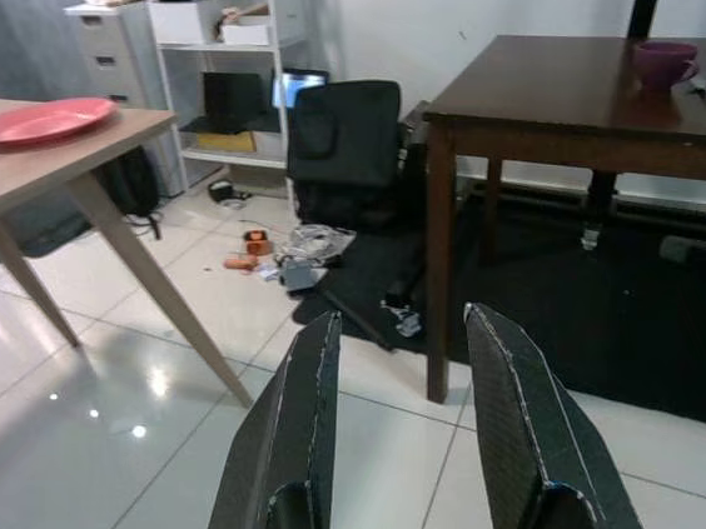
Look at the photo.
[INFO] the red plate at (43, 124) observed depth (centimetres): 80.0
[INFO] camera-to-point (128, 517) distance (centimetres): 95.7
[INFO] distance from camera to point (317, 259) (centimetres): 158.2
